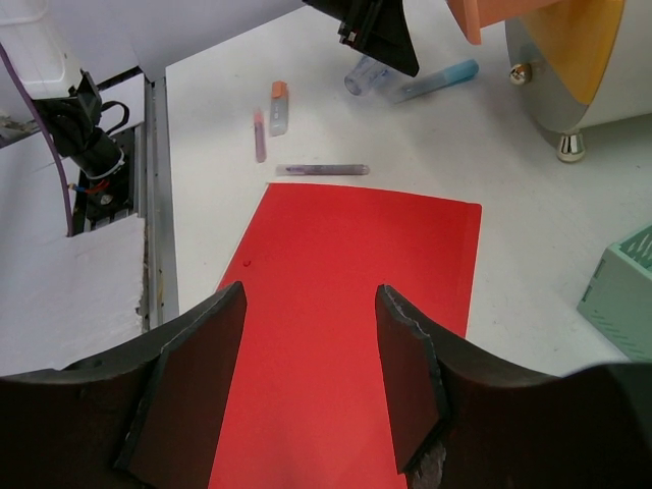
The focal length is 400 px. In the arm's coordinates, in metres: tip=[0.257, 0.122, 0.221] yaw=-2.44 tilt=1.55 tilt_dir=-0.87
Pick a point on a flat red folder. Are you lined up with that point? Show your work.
Flat red folder: pixel (356, 256)
Going straight down, the gripper lands at: (378, 428)
Gap right in the picture ≈ -0.010 m
Gap up in the picture ≈ 0.160 m
Picture right, in the arm's axes = (cos(yaw), sin(yaw)) = (cos(-2.44), sin(-2.44)) = (-0.764, -0.645)
Picture up, in the arm's axes = (-sin(yaw), cos(yaw)) = (0.645, -0.764)
Move = gap right × picture right + gap up × picture up = -0.010 × (-0.764, -0.645) + 0.160 × (0.645, -0.764) = (0.111, -0.116) m
New position = tip + move = (0.257, 0.122) + (0.111, -0.116) = (0.368, 0.006) m
Distance to move = √(0.111² + (-0.116)²) = 0.161 m
Lined up (within 0.02 m)? 0.161 ≥ 0.02, so no
